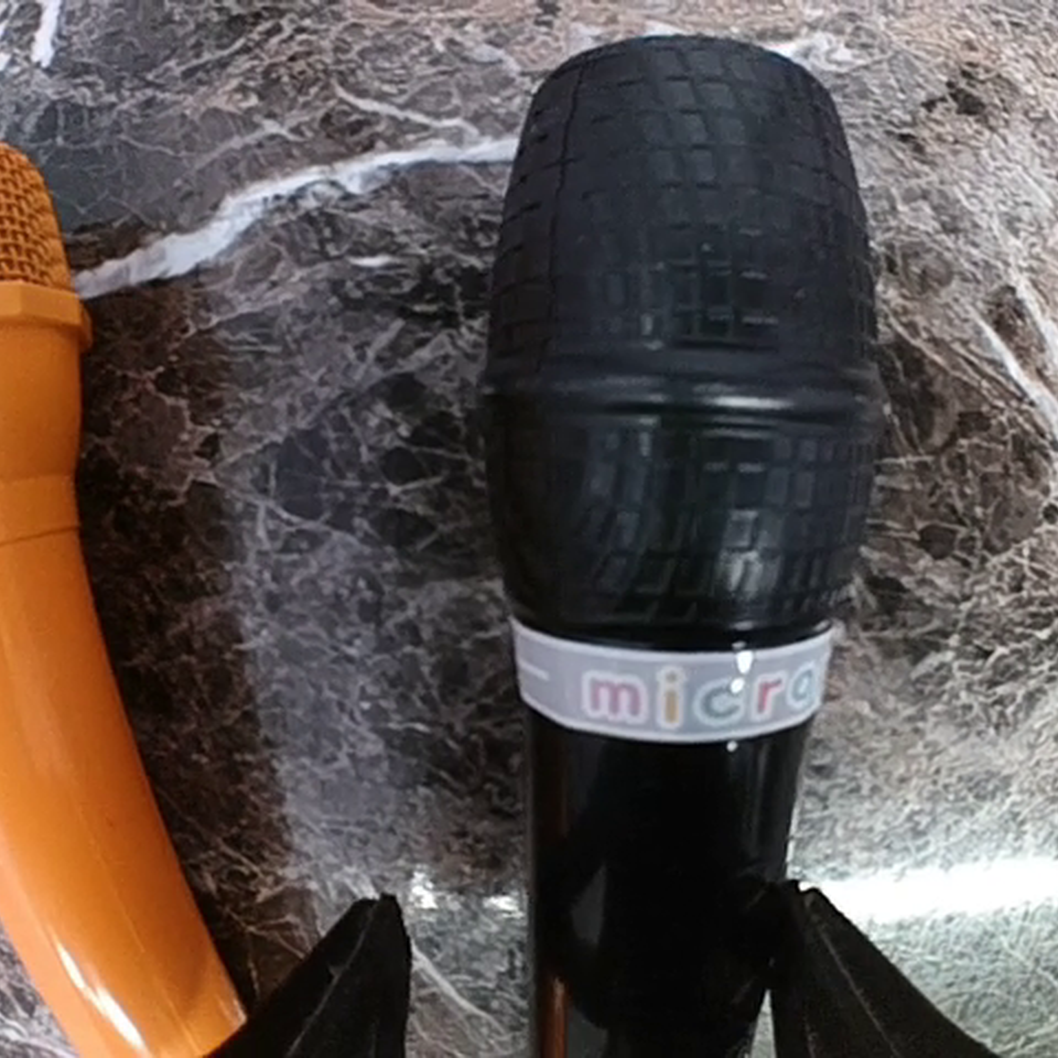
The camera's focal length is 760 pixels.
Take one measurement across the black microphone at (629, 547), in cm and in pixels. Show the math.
True size ≈ 3.5 cm
Endpoints: (499, 547), (856, 547)
Size in pixels = 856 - 499 = 357 px
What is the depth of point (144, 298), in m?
0.109
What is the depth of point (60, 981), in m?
0.084
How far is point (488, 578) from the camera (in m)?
0.110
